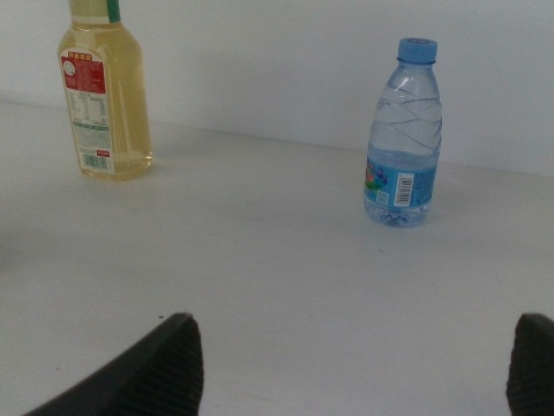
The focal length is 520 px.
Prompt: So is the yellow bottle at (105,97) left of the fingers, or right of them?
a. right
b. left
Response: b

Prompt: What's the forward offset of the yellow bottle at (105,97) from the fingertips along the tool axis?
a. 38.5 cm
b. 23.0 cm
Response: a

